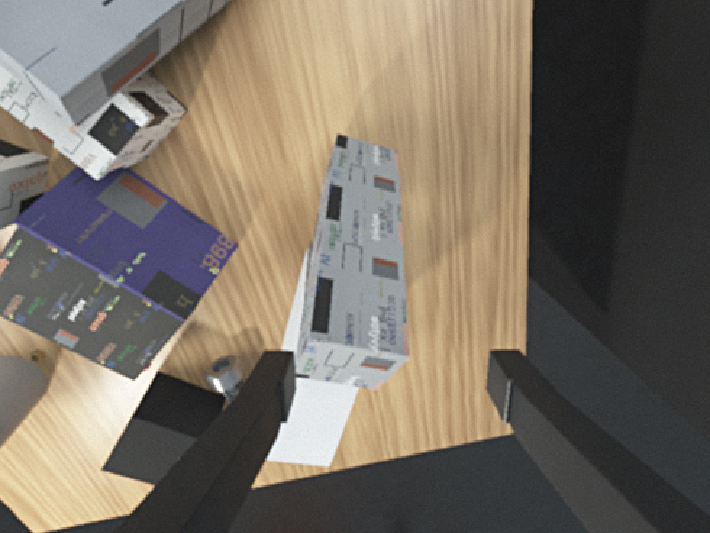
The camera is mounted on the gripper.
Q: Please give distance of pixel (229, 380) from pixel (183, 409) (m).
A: 0.052
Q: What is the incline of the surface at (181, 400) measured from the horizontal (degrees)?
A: 90
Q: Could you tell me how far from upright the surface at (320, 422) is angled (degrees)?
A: 90
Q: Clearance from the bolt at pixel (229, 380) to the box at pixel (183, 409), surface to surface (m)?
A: 0.008
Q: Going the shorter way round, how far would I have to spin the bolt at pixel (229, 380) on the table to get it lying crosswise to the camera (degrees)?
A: 75
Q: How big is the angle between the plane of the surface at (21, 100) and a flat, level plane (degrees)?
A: 0
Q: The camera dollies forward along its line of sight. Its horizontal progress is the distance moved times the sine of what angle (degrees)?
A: 27
